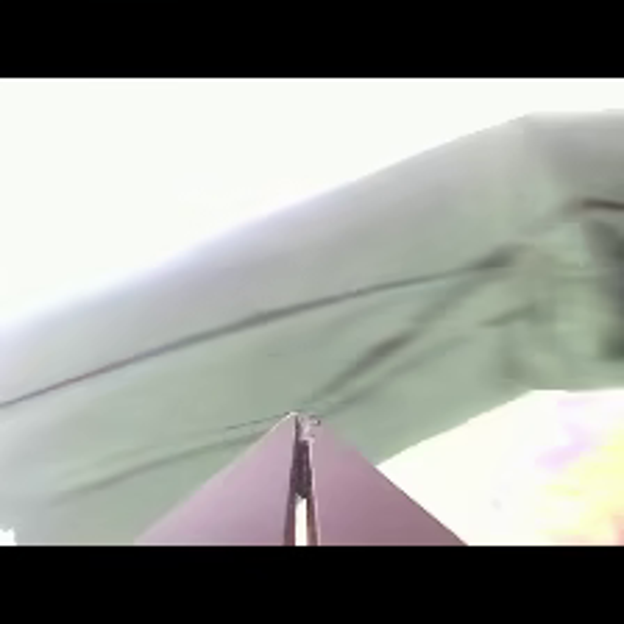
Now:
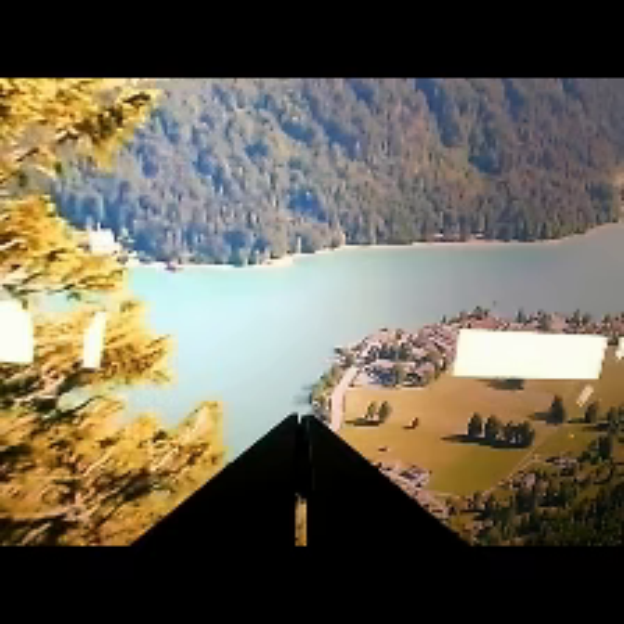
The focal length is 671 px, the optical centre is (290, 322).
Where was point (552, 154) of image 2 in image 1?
out of view
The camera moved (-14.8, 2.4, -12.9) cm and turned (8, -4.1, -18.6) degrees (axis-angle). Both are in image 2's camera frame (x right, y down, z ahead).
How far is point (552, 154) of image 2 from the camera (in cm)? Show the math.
Match in image 1: out of view, so can't triangulate
Estimated depth ≈ 22.0 cm
